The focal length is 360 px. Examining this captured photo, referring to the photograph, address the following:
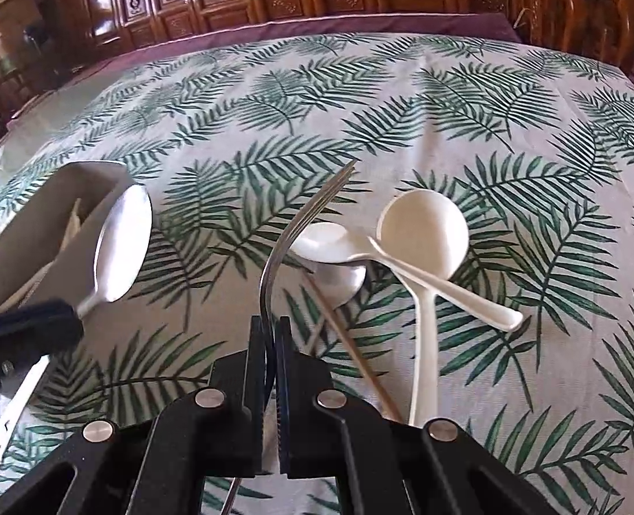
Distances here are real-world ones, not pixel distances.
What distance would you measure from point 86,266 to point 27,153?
49.6 cm

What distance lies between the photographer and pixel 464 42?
1.416ft

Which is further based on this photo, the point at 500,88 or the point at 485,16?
the point at 485,16

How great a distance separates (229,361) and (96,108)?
0.636m

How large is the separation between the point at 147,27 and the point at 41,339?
162.2 cm

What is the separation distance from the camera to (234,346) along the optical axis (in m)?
0.197

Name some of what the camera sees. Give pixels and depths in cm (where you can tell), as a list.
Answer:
- metal fork [299,226]
- leaf-print tablecloth [445,128]: 29.5 cm
- single wooden chopstick [353,353]: 18.1 cm

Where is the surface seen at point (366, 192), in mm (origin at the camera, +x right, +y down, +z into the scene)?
(37, -47, 257)

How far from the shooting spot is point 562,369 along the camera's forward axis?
15.5cm

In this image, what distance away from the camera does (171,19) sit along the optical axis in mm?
1143

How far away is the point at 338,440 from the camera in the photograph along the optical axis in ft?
0.239

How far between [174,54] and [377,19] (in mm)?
686

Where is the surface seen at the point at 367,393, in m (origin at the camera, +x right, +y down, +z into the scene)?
(0.027, 0.068, 0.170)

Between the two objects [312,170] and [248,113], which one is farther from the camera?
[248,113]

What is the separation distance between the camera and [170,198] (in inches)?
11.54

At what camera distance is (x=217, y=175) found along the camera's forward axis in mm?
302

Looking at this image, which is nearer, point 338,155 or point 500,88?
point 338,155

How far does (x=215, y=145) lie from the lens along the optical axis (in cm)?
33.6
